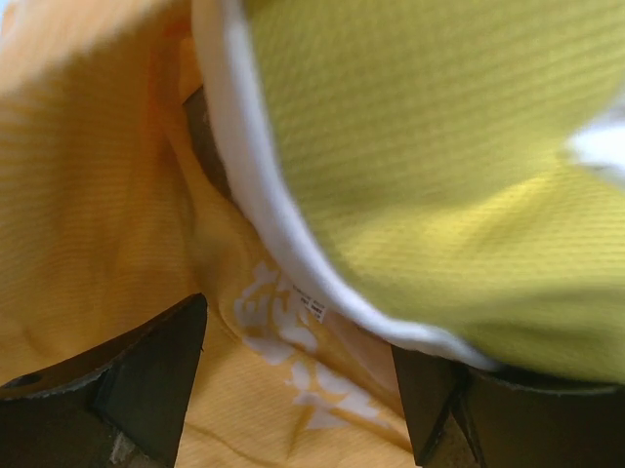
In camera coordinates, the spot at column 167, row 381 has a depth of 0.107 m.
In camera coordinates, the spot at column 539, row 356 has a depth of 0.066 m.
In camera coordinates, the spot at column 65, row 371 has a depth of 0.078 m.
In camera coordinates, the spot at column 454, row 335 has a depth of 0.073 m.
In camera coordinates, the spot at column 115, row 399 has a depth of 0.079 m.
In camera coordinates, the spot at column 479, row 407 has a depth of 0.069 m.
